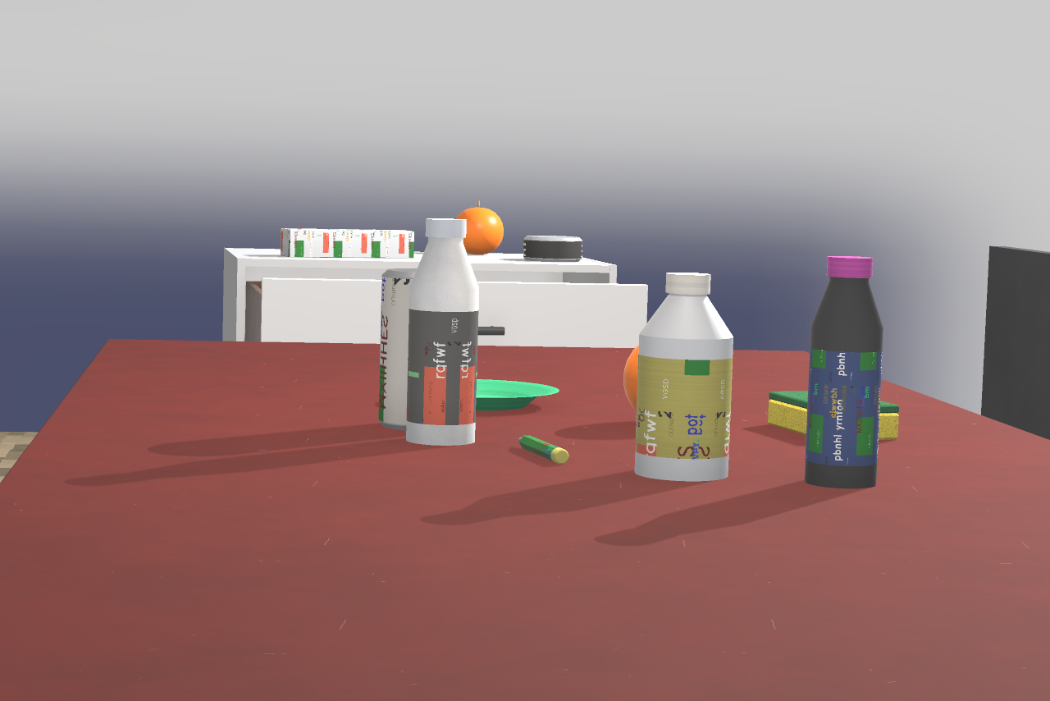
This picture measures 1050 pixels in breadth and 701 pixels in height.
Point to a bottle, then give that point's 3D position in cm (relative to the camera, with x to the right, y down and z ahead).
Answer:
(443, 340), at (-5.9, -0.7, 149.7)

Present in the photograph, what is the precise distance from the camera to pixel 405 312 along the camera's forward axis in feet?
5.144

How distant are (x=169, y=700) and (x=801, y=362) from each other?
4.947 feet

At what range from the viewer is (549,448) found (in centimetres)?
144.2

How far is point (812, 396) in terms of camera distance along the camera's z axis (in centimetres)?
136.8

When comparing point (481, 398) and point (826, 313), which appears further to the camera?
point (481, 398)

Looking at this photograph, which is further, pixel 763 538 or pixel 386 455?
pixel 386 455

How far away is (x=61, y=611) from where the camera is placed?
3.064 ft

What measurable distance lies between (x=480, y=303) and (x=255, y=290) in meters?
0.306

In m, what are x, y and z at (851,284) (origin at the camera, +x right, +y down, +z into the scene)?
(0.216, -0.044, 1.356)

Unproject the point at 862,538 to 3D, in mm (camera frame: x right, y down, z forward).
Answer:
(193, 108, 1176)

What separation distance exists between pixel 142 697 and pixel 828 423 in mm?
670

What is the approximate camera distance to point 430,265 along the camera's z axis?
1502 mm

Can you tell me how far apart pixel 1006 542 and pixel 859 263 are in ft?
0.815

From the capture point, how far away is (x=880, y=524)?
4.015 ft

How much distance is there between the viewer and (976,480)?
55.55 inches

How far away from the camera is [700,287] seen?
1.376 meters

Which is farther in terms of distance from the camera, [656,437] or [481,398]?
[481,398]
